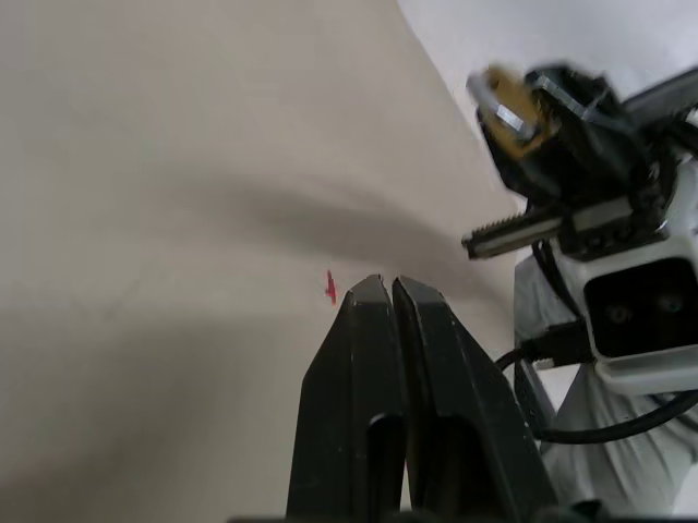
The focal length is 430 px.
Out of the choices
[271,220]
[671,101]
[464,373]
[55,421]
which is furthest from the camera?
[271,220]

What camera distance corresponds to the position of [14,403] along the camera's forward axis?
0.314 ft

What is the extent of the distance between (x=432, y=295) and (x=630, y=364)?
0.409ft

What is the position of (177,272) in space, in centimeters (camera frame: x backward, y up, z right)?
(-14.0, -0.3, -5.6)

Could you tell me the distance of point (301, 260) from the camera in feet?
0.633

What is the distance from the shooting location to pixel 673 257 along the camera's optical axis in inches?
6.22

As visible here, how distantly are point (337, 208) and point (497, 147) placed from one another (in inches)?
4.48

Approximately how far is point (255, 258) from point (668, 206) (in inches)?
6.11

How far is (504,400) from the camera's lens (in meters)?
0.064

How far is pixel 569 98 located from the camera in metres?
0.117

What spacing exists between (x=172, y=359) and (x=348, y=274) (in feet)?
0.352

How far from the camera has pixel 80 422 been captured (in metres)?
0.103

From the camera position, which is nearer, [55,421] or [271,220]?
[55,421]

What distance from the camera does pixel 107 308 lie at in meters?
0.119

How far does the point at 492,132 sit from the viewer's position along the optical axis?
0.125 meters

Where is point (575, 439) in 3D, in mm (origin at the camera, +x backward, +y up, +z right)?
(-212, -88, 111)

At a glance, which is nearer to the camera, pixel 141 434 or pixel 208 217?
pixel 141 434

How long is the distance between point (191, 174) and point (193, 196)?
1.0 cm

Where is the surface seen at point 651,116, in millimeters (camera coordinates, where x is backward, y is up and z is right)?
(-152, 52, 107)

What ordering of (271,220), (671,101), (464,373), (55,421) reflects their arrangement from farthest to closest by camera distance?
(271,220) → (671,101) → (55,421) → (464,373)

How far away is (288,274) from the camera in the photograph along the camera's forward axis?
18.3 cm
